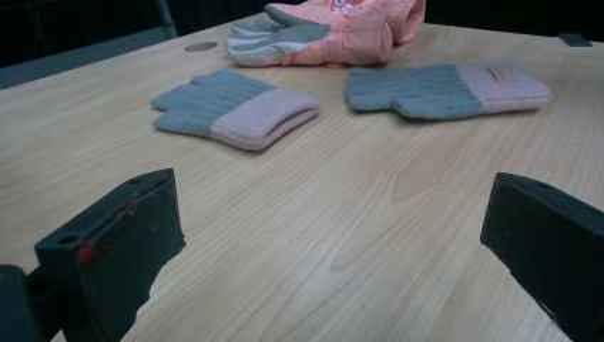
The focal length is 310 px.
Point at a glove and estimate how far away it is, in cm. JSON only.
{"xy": [449, 91], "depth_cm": 25.5}
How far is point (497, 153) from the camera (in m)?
0.207
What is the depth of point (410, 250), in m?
0.153
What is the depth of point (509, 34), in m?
0.402
